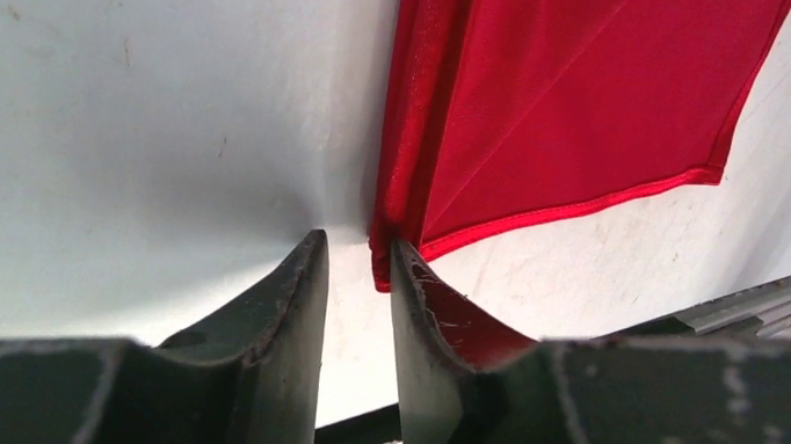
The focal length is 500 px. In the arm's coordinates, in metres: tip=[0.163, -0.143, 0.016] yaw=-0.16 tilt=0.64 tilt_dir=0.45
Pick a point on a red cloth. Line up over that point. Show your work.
Red cloth: pixel (590, 20)
Going straight down, the gripper lands at: (337, 232)
Gap right in the image: about 0.095 m
Gap up in the image: about 0.056 m
Image right, in the arm's axes = (cos(yaw), sin(yaw)) = (cos(-0.16), sin(-0.16)) = (0.987, -0.159)
Image up, in the arm's axes = (-sin(yaw), cos(yaw)) = (0.159, 0.987)
Move = gap right * image right + gap up * image up = 0.095 * (0.987, -0.159) + 0.056 * (0.159, 0.987) = (0.103, 0.040) m
Goal = tip + move = (0.163, -0.143) + (0.103, 0.040) = (0.266, -0.103) m
Distance to move = sqrt(0.103^2 + 0.040^2) = 0.110 m
Lined up before moving (within 0.02 m)? 0.110 >= 0.02, so no
